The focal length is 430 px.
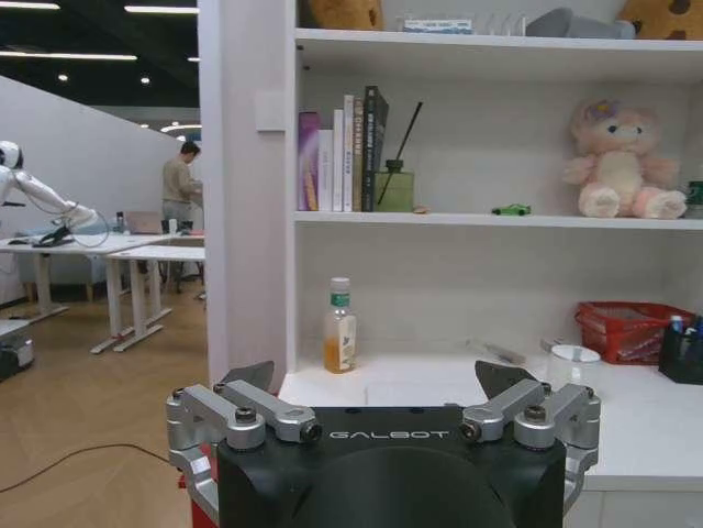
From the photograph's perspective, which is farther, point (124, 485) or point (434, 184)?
point (124, 485)

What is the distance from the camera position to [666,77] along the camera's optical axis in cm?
100.9

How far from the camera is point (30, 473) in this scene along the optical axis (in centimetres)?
177.3

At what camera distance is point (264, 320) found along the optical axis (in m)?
1.173

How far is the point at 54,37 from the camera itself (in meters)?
4.827

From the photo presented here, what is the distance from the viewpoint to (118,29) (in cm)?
502.9

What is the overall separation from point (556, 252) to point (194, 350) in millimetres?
2698

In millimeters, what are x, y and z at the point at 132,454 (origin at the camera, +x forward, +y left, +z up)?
(1907, 978, -816)

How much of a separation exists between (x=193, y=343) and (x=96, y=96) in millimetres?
3979

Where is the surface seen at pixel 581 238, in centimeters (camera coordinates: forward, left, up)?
(113.5, -60.1, 8.5)

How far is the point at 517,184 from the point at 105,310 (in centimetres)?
406.3

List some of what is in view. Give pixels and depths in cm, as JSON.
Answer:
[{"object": "tiny green toy car", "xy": [511, 208], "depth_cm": 93.9}]

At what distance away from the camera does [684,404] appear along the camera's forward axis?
2.730 ft

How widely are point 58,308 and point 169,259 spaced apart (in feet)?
6.309

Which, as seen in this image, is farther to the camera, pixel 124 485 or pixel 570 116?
pixel 124 485

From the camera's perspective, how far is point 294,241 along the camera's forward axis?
892 millimetres

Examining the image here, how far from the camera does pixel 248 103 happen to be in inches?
42.38

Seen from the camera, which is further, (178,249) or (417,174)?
(178,249)
